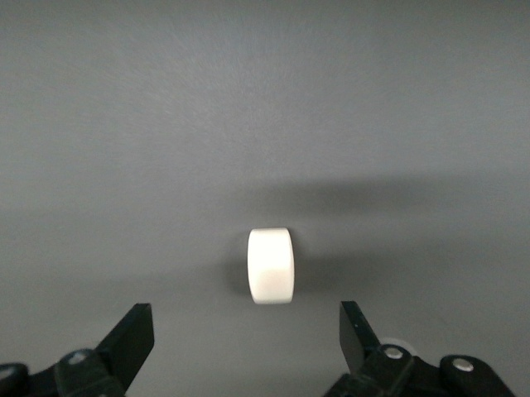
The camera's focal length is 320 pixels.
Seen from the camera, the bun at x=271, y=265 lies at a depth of 10 inches.
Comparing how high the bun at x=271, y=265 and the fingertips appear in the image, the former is higher.
